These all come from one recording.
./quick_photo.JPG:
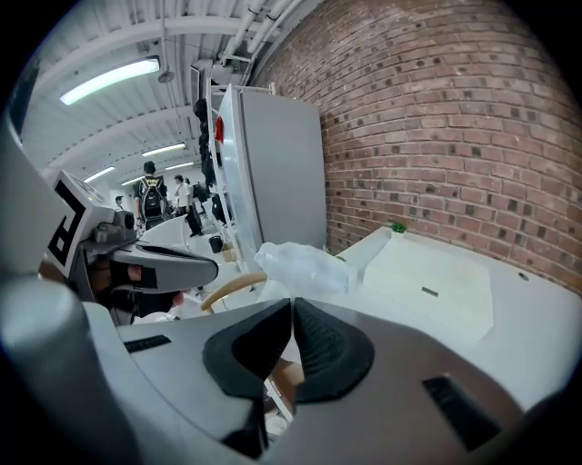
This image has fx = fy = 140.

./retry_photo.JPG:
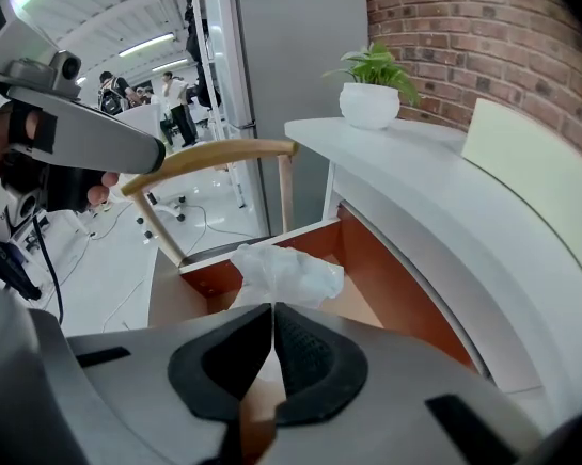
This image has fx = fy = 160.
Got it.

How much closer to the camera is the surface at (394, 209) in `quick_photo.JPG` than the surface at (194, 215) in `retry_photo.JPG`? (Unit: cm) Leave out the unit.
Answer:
59.6
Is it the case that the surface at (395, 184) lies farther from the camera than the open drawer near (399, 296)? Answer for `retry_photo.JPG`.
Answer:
no
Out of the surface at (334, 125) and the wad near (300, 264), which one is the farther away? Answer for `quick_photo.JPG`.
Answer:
surface at (334, 125)
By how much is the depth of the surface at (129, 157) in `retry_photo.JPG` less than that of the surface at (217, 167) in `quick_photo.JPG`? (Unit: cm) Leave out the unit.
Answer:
89.8
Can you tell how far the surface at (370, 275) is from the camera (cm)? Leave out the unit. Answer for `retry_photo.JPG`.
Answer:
24.0
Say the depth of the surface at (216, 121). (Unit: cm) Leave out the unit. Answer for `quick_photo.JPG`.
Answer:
62.6
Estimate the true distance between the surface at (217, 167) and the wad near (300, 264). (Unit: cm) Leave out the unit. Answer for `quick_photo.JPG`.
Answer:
116.1
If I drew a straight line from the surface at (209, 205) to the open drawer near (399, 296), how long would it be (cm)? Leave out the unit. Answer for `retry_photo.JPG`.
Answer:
144.6
